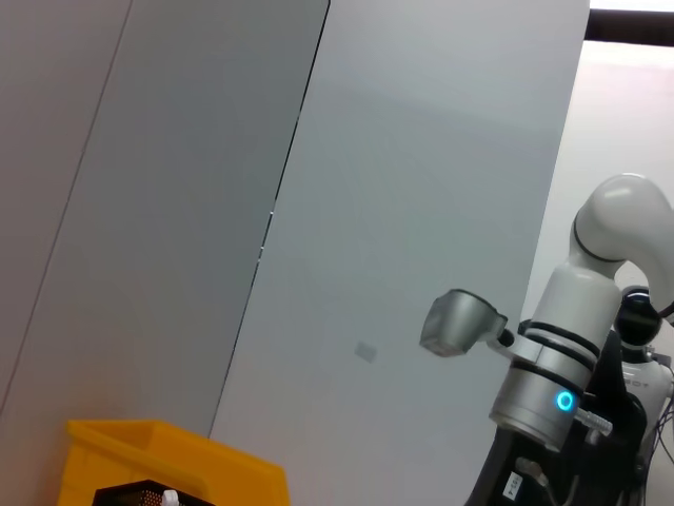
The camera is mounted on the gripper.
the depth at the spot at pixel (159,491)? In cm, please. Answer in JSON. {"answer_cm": 55.3}
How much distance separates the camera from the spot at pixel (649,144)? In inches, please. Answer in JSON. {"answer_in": 101.3}
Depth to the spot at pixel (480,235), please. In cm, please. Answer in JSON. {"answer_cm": 91.8}
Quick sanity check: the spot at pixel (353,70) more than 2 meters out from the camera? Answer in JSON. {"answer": false}
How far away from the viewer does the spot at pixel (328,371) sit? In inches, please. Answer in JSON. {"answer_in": 36.9}
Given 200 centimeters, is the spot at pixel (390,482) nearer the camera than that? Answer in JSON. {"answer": true}
